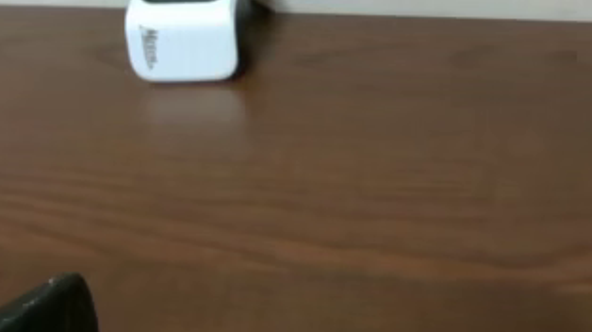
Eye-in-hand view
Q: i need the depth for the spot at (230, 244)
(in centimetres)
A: 36.2 centimetres
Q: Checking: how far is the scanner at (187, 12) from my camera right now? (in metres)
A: 0.477 metres
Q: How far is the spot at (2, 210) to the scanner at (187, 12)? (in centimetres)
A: 18.5 centimetres
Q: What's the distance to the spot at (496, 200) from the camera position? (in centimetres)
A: 36.5 centimetres
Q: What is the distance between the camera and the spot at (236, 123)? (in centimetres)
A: 46.4 centimetres
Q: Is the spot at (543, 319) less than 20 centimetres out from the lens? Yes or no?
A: no
